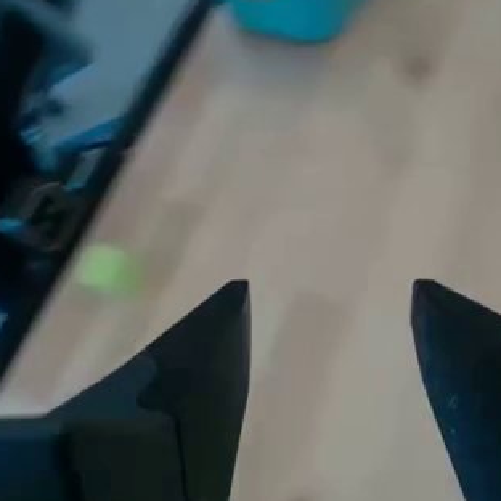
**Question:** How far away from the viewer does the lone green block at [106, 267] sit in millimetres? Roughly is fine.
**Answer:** 378 millimetres.

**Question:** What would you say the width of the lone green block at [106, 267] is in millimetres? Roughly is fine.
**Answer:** 43 millimetres.

